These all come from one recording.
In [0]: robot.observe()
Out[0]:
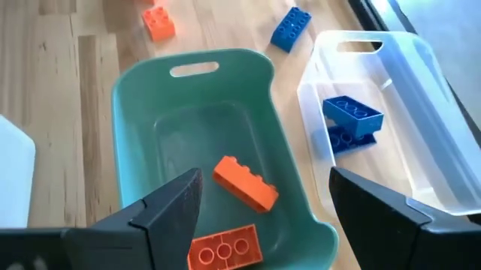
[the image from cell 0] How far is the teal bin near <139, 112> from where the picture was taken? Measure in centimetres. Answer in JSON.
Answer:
{"estimate_cm": 23.9}
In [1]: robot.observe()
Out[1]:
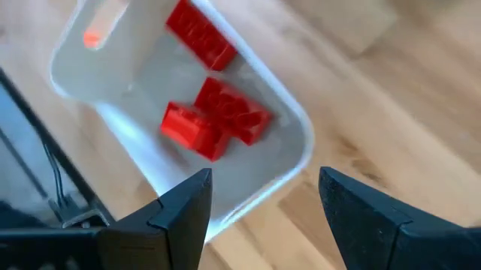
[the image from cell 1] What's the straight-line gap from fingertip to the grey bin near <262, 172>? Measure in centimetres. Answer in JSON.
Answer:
{"estimate_cm": 11.9}
